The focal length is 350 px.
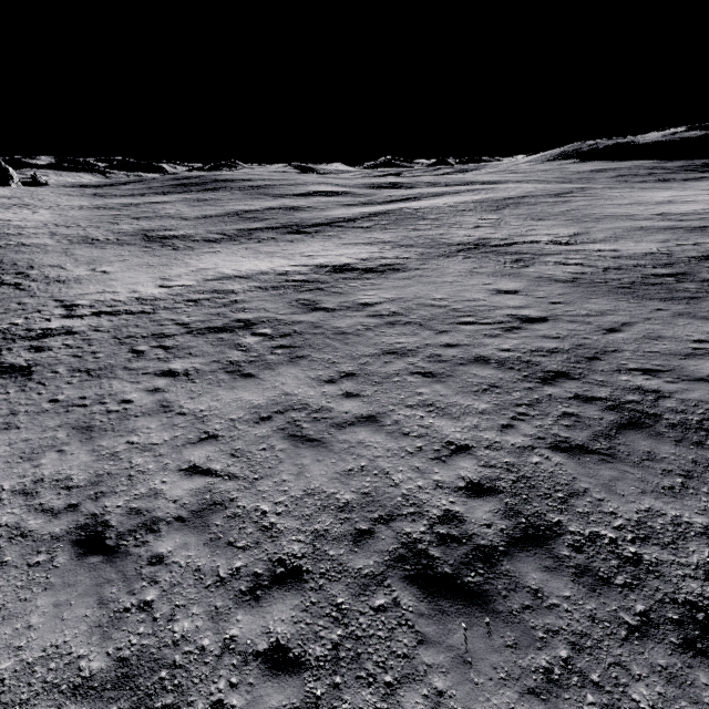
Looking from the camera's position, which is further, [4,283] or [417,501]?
[4,283]

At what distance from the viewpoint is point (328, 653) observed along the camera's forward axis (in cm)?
467

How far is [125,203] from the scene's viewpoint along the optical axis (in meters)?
65.6

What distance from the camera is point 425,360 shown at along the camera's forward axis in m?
11.0

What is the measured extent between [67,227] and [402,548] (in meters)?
50.8

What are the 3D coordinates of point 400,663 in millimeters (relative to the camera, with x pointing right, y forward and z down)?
(588, 4535, 3947)

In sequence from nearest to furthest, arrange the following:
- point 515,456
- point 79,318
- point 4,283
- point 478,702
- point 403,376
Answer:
point 478,702 < point 515,456 < point 403,376 < point 79,318 < point 4,283

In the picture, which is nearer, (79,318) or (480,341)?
(480,341)

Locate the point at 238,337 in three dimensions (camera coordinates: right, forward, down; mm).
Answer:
(-4485, 13734, -665)

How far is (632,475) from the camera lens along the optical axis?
21.8ft

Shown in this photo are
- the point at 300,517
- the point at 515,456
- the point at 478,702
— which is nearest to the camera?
the point at 478,702

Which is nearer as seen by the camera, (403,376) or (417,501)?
(417,501)

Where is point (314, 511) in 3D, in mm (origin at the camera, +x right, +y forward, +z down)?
(-743, 6516, 2881)

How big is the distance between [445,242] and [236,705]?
2540 cm

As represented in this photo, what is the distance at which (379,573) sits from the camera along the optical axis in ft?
18.0

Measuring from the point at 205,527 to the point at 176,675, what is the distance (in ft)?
6.92

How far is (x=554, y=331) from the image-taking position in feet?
38.3

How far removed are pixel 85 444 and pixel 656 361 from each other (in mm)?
14869

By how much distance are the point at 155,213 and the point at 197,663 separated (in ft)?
193

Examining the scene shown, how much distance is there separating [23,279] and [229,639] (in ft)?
95.2

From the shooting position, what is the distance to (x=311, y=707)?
166 inches

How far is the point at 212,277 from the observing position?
22.4 meters

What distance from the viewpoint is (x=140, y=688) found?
4.46 m
